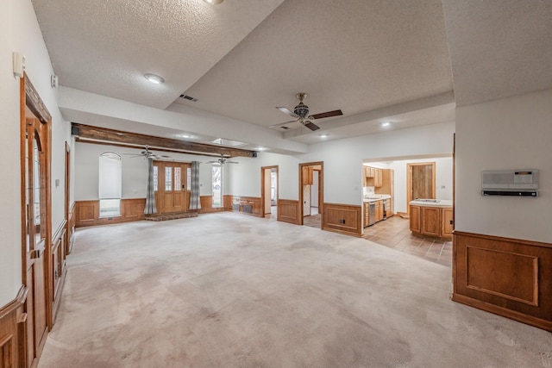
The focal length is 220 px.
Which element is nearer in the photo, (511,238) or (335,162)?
(511,238)

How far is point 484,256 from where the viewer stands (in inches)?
99.7

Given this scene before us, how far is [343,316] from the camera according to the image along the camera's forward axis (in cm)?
229

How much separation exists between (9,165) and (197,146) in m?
6.28

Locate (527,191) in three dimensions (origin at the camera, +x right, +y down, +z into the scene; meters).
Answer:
(2.65, 0.08, 2.27)

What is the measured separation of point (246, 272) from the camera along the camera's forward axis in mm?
3391

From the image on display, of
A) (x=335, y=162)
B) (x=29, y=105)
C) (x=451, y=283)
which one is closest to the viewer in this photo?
(x=29, y=105)

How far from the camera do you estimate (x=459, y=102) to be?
8.41ft

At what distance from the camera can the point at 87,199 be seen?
22.6 feet

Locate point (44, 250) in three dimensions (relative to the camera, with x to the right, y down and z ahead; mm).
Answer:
(-2201, 631, 2045)

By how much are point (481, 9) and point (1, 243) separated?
2.92 meters

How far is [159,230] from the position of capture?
20.8 feet

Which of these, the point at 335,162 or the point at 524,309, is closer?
the point at 524,309

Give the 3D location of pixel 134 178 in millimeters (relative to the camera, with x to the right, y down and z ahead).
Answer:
(-5231, -191, 7934)

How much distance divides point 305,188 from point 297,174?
4.27 ft

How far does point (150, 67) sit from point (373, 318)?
11.8 ft

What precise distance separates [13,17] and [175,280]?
302 centimetres

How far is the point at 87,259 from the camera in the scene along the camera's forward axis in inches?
155

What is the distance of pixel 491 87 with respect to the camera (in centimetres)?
220

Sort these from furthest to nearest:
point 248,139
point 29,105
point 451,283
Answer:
point 248,139 > point 451,283 > point 29,105

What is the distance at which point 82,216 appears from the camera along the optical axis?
6785 mm

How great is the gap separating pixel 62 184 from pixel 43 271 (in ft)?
5.74

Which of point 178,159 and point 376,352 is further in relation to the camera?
point 178,159
